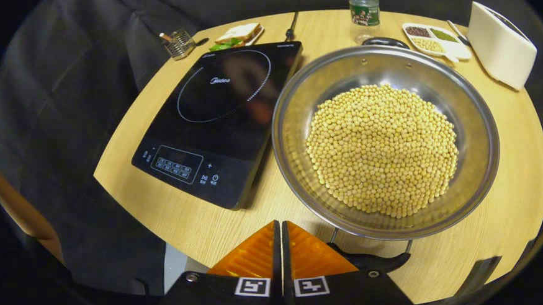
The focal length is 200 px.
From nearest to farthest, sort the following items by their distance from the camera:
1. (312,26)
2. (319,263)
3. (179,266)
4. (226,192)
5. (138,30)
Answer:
(319,263) → (226,192) → (312,26) → (138,30) → (179,266)

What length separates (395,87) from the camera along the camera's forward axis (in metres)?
0.226

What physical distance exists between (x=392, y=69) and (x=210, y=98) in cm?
27.8

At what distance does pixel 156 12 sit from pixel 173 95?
2.215 feet

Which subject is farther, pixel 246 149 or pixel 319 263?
pixel 246 149

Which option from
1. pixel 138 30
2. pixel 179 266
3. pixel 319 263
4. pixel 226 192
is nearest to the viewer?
pixel 319 263

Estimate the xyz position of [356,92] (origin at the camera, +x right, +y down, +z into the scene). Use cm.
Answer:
(12.0, -9.4, 24.8)

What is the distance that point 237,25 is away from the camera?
1.869 feet

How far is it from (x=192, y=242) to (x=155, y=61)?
952 millimetres

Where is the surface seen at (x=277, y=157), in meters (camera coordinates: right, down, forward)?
(0.006, 0.005, 0.187)

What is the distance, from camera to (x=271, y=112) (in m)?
0.245

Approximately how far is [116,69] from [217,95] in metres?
0.750

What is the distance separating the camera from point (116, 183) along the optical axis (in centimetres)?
34.8

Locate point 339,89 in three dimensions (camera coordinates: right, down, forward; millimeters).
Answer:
(97, -100, 254)

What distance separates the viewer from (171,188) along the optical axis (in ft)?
0.970

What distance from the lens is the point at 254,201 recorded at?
9.78 inches

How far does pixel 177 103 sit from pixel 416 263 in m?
0.446

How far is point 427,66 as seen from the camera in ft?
0.553

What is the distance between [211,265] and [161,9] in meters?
1.010

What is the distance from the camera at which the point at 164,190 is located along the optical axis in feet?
0.978

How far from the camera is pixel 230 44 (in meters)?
0.407

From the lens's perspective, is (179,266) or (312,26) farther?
(179,266)

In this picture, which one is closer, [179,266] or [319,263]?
[319,263]
